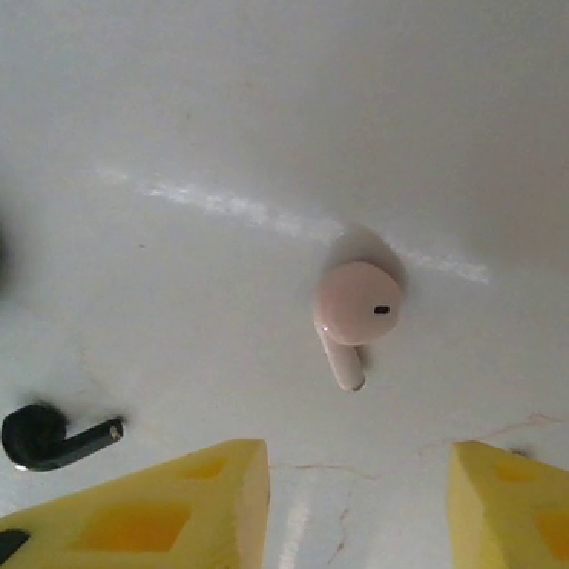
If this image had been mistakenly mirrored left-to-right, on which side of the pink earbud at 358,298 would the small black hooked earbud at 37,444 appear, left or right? right
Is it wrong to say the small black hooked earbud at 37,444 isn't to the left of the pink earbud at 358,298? yes
